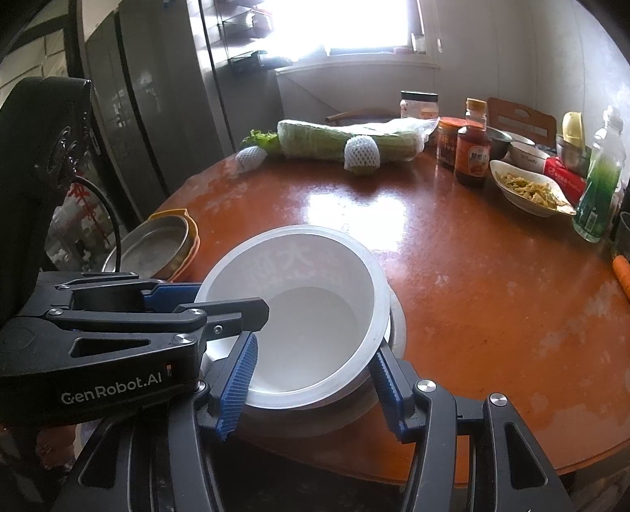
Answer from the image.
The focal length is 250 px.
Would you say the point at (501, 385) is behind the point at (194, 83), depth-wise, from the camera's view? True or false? False.
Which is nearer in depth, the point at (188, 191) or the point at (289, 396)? The point at (289, 396).
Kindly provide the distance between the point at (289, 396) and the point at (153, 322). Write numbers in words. Six centimetres.
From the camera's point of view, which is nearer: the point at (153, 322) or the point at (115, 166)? The point at (153, 322).
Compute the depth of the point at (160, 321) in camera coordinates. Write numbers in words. Eight centimetres.
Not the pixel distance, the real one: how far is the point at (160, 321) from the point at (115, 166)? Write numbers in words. One hundred seventy-eight centimetres.
